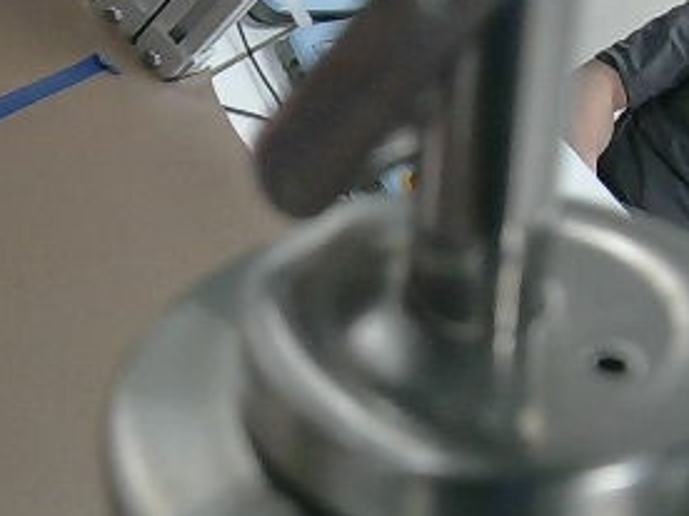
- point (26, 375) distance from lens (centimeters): 47.0
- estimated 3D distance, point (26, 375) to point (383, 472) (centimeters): 37.2
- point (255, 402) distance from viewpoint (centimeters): 13.4
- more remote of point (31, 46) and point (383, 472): point (31, 46)
